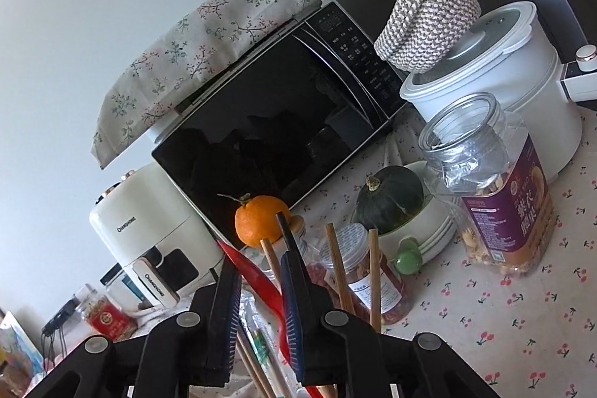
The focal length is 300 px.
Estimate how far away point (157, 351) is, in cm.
6.5
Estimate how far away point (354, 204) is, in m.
0.569
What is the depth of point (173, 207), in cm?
62.0
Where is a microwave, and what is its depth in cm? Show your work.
Location: (306, 98)
Endpoints: (233, 65), (327, 177)
Span in pixels = √((327 - 233)² + (177 - 65)²) = 146 px
Real span ≈ 25.9 cm
Distance = focal length × real span / span in pixels = 300 × 25.9 / 146 = 53.2 cm
